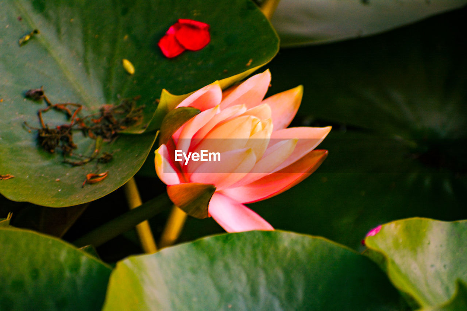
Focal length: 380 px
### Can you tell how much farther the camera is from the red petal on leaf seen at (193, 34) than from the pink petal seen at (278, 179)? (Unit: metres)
0.049 metres

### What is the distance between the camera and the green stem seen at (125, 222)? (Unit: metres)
0.238 metres

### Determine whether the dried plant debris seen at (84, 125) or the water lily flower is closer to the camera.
The water lily flower

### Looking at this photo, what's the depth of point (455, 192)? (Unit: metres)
0.364 metres

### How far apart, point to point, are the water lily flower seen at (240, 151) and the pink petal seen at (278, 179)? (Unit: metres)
0.040 metres

